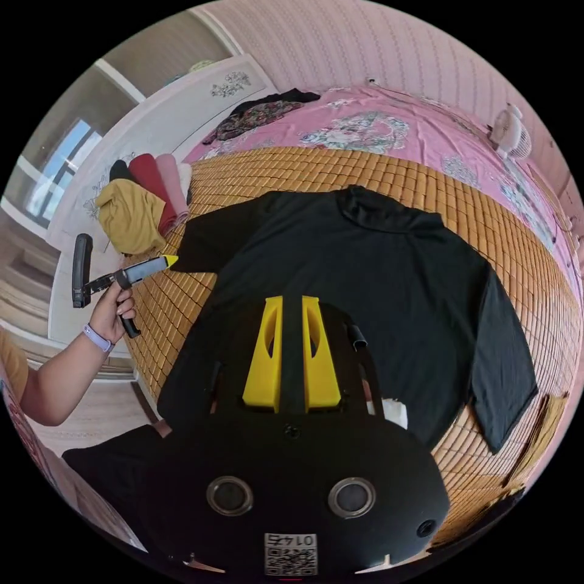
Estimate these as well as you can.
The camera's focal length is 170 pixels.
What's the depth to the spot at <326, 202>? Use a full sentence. The distance from the camera to the spot at <326, 202> is 30.2 cm.
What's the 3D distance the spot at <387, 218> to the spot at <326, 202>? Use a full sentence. The estimated distance from the spot at <326, 202> to the spot at <387, 218> is 12.1 cm.
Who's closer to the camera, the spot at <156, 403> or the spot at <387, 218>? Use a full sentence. When the spot at <156, 403> and the spot at <387, 218> are compared by distance to the camera, the closer is the spot at <387, 218>.
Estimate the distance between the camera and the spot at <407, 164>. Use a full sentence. Relative to the camera, the spot at <407, 164> sits at a depth of 28.6 cm.
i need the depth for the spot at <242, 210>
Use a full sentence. In this image, the depth of the spot at <242, 210> is roughly 37.8 cm.
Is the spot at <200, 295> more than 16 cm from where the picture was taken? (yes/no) yes
